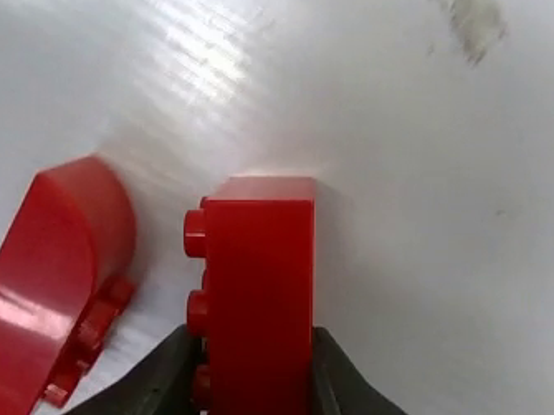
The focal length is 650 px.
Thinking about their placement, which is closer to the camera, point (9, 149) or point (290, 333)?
point (290, 333)

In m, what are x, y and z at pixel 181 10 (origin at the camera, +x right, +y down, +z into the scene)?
(-0.020, -0.041, 0.138)

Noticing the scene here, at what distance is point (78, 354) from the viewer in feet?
0.42

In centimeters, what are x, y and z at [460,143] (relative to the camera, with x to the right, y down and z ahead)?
(3.9, -1.4, 14.0)

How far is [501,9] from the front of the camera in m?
0.14

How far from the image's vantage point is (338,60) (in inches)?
5.45

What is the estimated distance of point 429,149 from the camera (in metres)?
0.14

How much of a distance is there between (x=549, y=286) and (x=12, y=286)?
11.4 cm

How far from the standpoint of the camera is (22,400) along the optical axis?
0.12 m

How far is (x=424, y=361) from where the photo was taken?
0.490ft

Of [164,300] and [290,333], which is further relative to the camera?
[164,300]

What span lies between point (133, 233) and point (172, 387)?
4.9 cm

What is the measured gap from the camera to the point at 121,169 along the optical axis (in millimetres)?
144

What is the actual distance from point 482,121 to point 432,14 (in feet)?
0.08

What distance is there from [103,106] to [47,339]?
0.05 metres

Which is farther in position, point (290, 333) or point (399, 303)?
point (399, 303)

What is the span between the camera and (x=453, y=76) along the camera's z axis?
138 mm

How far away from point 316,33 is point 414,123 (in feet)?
0.09

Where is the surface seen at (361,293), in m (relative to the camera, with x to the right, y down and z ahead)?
(0.019, 0.020, 0.147)

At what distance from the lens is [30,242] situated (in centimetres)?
11.7

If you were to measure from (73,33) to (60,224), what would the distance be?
4.6cm
